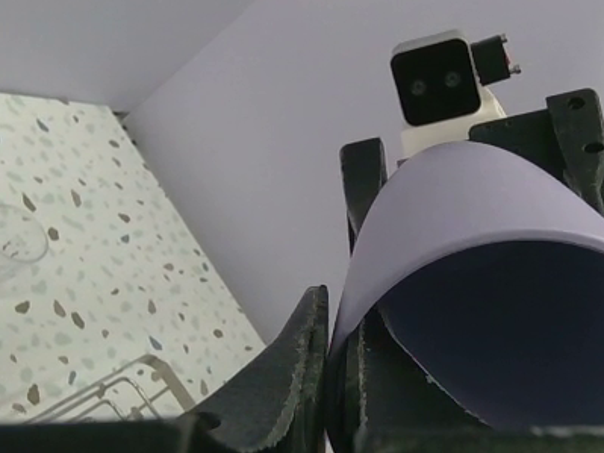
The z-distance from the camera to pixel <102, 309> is 0.704m.
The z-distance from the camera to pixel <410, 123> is 0.311m.
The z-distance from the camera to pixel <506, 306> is 0.174m.
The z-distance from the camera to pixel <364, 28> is 0.869m.
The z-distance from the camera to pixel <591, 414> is 0.135m.
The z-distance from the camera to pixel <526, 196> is 0.119m.
